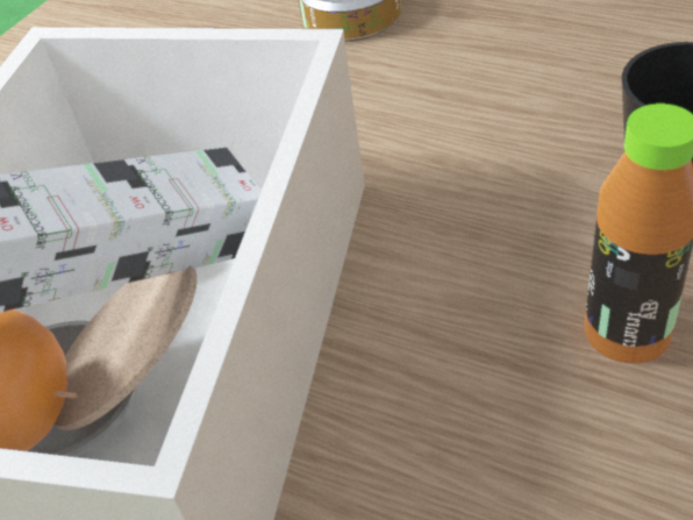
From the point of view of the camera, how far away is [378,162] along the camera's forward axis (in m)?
0.606

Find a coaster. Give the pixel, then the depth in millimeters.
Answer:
(123, 344), 431 millimeters

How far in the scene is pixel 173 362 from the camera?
1.642 feet

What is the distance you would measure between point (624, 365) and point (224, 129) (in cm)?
28.6

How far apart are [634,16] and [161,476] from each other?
55.3 centimetres

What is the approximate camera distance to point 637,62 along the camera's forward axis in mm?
510

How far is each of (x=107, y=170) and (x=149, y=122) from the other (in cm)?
17.9

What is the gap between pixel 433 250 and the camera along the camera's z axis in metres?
0.541

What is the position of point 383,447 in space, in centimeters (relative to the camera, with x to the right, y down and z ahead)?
(1.9, 9.6, 44.8)

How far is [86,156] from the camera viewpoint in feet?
1.973

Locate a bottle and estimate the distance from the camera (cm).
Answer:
(644, 237), 39.8 cm

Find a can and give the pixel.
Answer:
[349, 4]

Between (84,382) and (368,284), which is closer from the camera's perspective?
(84,382)

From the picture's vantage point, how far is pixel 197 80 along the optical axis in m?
0.540

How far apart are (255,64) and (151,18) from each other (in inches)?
11.90

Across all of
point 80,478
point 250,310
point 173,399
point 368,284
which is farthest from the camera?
point 368,284

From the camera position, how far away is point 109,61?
1.780 ft

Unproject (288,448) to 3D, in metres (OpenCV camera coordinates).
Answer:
(-0.029, 0.096, 0.447)

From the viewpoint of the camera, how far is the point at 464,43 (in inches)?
27.37

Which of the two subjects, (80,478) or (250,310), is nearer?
(80,478)
